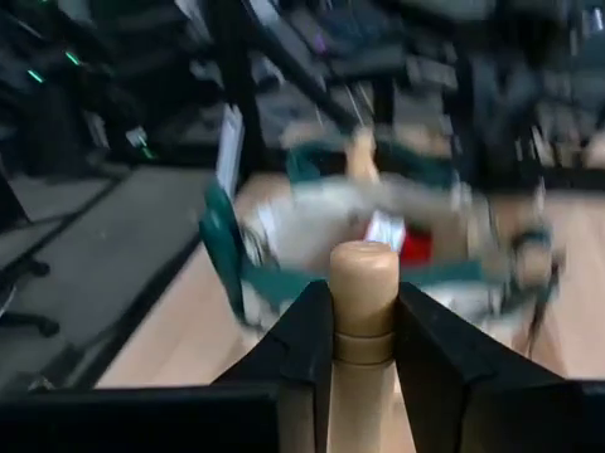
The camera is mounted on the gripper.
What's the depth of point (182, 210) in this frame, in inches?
82.7 inches
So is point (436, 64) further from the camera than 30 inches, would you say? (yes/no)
No
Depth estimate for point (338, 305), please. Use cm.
9.5 centimeters
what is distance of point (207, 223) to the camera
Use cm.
26.2 centimeters
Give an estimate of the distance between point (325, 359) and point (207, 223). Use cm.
20.1 centimeters
